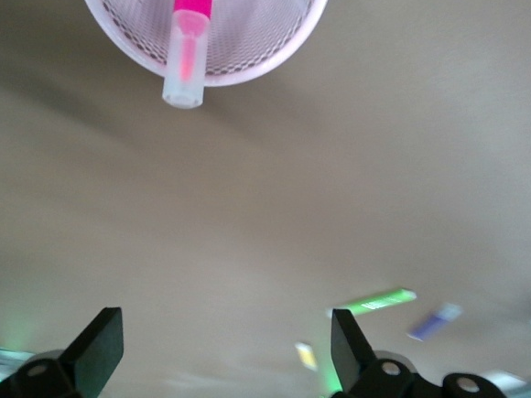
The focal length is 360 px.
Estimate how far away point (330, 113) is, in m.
0.290
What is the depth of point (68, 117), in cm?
25.9
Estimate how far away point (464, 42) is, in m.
0.259
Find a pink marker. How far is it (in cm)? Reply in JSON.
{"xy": [192, 13], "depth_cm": 14.3}
